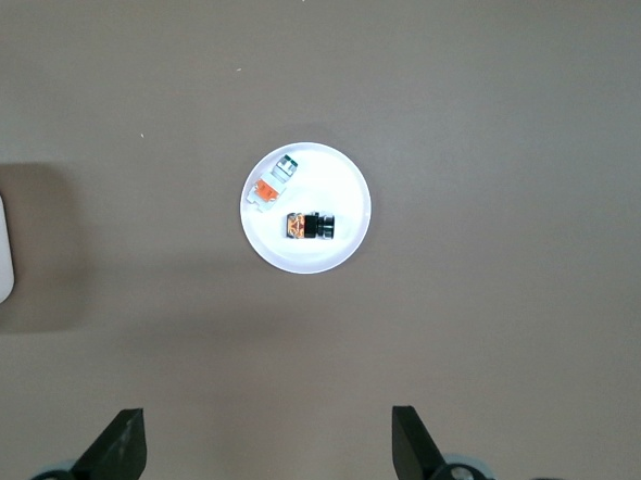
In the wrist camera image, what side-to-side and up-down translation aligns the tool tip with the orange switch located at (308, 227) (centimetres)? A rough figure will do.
3 centimetres right, 6 centimetres up

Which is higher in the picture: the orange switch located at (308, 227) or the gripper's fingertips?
the orange switch located at (308, 227)

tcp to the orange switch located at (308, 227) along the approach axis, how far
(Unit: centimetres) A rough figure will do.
44 centimetres

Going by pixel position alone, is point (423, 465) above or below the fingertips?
below

